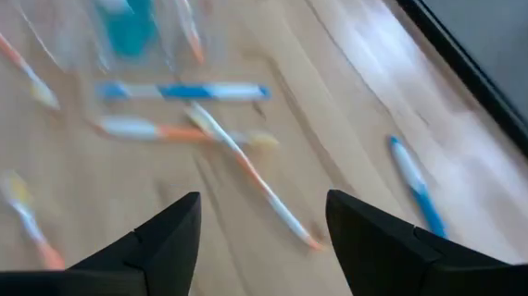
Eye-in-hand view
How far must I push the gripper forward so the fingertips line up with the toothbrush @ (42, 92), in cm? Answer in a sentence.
Counting only the direction the gripper points, the toothbrush @ (42, 92) is ahead of the jaw tips by 21.4 centimeters.
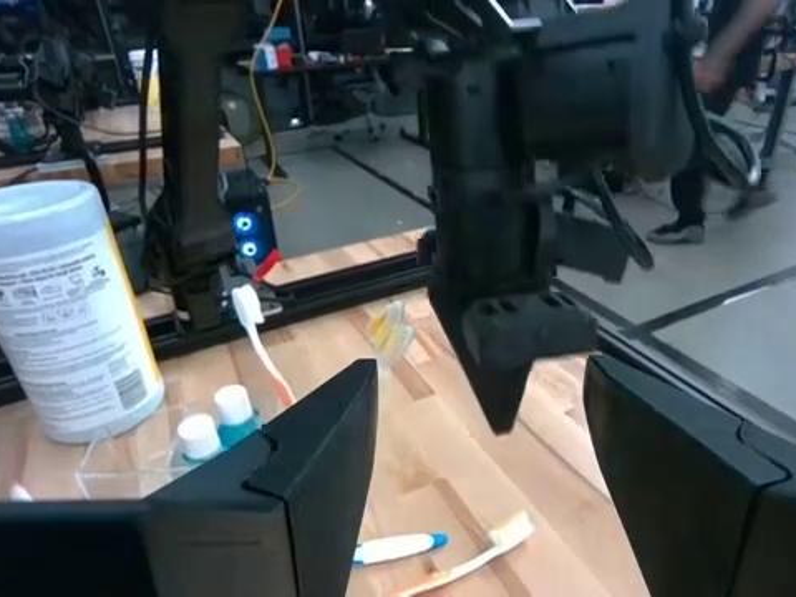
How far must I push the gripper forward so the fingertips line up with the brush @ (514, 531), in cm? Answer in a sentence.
Counting only the direction the gripper points, the brush @ (514, 531) is ahead of the jaw tips by 20.5 centimeters.
